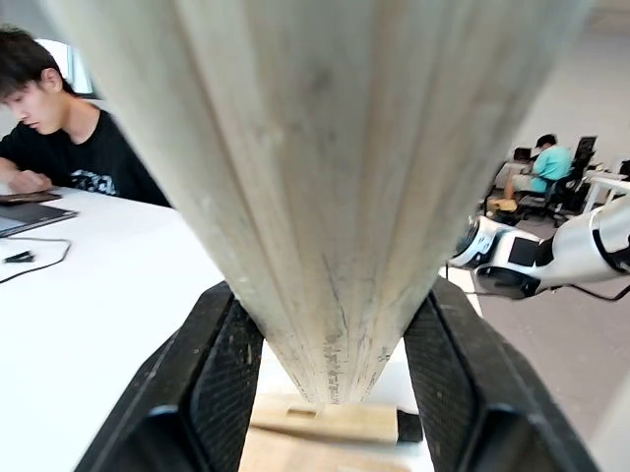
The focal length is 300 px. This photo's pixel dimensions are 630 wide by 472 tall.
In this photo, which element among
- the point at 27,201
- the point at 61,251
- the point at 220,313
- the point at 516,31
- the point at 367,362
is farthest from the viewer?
the point at 27,201

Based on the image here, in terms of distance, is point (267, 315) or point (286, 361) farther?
point (286, 361)

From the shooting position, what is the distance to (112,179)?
890mm

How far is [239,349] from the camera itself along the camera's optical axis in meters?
0.070

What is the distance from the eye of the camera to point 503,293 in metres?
0.383

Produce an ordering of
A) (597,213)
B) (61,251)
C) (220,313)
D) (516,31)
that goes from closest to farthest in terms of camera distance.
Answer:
(516,31)
(220,313)
(597,213)
(61,251)

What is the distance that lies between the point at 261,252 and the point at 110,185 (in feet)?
3.512

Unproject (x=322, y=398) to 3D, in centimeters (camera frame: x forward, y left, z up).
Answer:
(11.2, 0.0, -5.4)

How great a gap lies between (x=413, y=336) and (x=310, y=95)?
0.216 ft

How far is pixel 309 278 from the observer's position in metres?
0.056

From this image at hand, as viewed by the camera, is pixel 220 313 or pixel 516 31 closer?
pixel 516 31

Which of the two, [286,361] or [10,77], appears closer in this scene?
[286,361]

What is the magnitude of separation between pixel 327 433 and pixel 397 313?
0.278 metres

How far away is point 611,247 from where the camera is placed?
28.2 cm

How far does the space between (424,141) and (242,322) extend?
5.5 cm

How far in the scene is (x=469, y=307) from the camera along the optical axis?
6.8 cm

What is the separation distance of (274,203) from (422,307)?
4.7 cm

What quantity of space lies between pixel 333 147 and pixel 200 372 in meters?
0.047

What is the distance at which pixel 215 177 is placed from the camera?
0.139ft

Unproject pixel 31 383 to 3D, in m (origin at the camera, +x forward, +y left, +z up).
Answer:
(0.332, 0.329, -0.145)

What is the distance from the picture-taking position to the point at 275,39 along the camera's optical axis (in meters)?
0.030

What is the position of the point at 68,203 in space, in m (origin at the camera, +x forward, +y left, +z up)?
(0.816, 0.697, 0.142)

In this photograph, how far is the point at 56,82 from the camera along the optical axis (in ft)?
2.455
